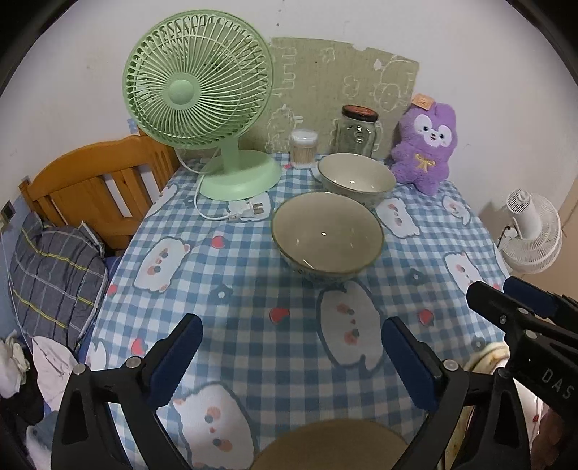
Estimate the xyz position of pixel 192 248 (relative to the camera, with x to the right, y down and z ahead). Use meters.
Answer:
(-0.146, -0.006, 0.303)

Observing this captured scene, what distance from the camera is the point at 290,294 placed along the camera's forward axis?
26.4 centimetres

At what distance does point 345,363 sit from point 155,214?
386 mm

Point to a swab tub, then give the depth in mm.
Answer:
[303,148], 407 mm

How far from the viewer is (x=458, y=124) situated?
14.90 inches

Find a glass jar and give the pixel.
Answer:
(358, 132)

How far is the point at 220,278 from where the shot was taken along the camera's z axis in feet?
0.902

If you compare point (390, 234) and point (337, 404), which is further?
point (390, 234)

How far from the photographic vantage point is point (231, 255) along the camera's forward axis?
0.299 metres

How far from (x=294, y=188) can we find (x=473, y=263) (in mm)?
361

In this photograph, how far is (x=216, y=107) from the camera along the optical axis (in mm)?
218

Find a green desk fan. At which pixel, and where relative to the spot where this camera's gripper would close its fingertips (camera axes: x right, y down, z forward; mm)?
(202, 108), offset (-109, -212, 85)

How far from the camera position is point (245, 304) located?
10.00 inches

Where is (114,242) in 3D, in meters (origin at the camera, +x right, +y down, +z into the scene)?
(-0.709, -0.043, 0.682)

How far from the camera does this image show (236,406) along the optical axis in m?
0.179

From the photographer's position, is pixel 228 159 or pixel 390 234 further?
pixel 228 159

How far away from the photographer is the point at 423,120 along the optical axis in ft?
1.121

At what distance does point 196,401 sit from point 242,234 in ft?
0.770

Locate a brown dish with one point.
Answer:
(332, 447)

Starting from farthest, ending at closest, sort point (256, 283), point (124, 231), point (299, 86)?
point (124, 231) > point (299, 86) > point (256, 283)

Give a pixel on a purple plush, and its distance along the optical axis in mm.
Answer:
(425, 144), 355 mm

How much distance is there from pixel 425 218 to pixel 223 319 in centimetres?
38.0
